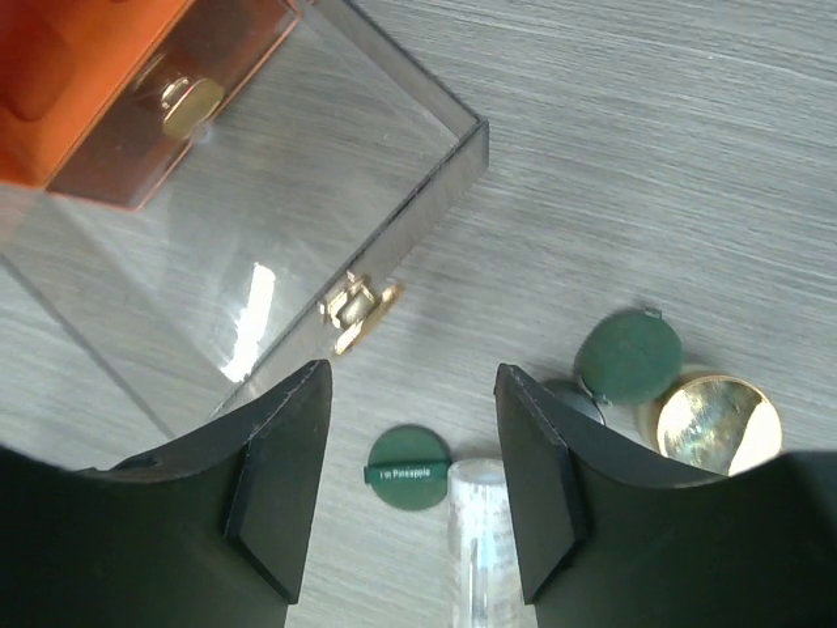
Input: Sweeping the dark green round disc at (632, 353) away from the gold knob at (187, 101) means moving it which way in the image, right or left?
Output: right
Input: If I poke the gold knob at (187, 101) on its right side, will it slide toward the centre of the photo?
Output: no
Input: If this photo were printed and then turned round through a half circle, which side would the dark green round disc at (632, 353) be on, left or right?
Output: left
